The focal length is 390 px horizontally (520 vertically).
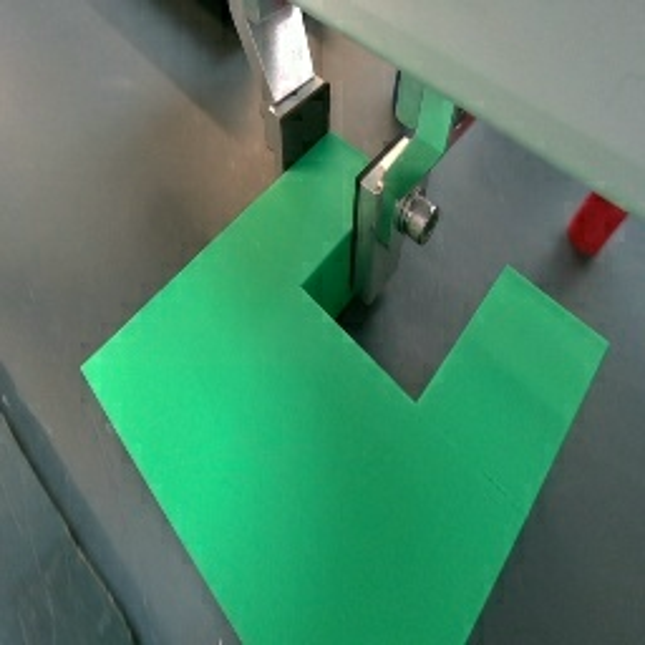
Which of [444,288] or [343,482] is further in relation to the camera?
[444,288]

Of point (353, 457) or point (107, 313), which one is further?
point (107, 313)

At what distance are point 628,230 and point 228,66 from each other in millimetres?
199

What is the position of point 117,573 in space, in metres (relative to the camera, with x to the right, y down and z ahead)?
(-0.058, 0.055, 0.114)

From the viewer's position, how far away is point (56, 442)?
0.421 ft

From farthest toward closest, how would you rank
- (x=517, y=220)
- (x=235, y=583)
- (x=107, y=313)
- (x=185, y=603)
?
1. (x=517, y=220)
2. (x=107, y=313)
3. (x=185, y=603)
4. (x=235, y=583)

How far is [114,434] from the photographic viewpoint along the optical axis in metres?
0.13

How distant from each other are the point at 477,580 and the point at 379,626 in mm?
24

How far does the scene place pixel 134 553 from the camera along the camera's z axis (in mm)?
117

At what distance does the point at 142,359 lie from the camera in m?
0.11

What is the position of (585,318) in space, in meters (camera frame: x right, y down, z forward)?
(0.105, -0.001, 0.152)

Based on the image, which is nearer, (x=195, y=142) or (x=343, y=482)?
(x=343, y=482)

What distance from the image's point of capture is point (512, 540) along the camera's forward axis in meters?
0.09

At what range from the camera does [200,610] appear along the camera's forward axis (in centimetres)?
11.1

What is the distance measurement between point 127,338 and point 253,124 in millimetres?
107

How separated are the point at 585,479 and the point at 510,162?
11.0 centimetres

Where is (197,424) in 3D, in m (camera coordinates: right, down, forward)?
(-0.032, 0.021, 0.105)

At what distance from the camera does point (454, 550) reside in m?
0.09

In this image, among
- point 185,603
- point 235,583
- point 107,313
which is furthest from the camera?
point 107,313

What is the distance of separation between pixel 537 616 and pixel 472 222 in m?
0.11

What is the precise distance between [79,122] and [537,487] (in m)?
0.22

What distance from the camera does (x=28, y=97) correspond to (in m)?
0.19

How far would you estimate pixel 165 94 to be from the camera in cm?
19.6
